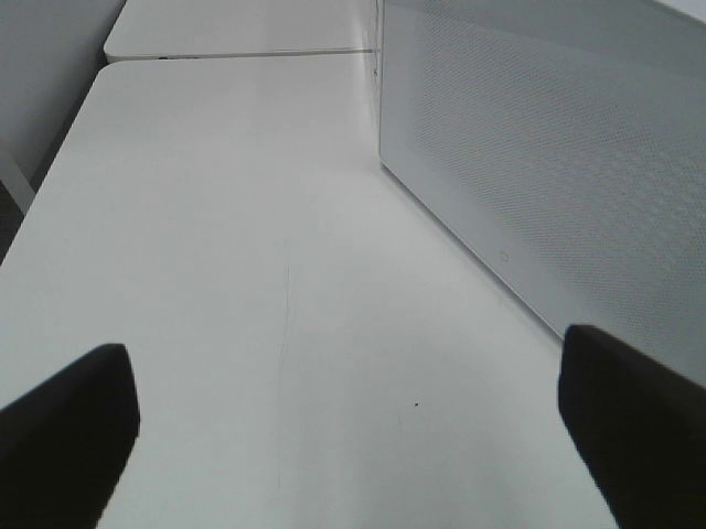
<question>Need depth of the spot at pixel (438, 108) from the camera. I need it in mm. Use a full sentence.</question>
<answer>From the viewpoint of this photo, the spot at pixel (438, 108) is 412 millimetres away.</answer>
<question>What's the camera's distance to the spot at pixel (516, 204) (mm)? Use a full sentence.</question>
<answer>In this image, the depth of the spot at pixel (516, 204) is roughly 377 millimetres.</answer>
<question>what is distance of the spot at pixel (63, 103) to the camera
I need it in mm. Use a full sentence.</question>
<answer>Looking through the camera, the spot at pixel (63, 103) is about 644 millimetres away.</answer>
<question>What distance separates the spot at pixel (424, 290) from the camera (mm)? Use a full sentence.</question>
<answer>Looking through the camera, the spot at pixel (424, 290) is about 433 millimetres away.</answer>
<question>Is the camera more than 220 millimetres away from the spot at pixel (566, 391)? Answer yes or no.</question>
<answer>No</answer>
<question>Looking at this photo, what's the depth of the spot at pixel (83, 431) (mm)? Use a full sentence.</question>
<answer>The camera depth at the spot at pixel (83, 431) is 99 millimetres.</answer>
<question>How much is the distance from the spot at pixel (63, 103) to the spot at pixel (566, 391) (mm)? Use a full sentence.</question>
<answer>As the crow flies, the spot at pixel (63, 103) to the spot at pixel (566, 391) is 679 millimetres.</answer>
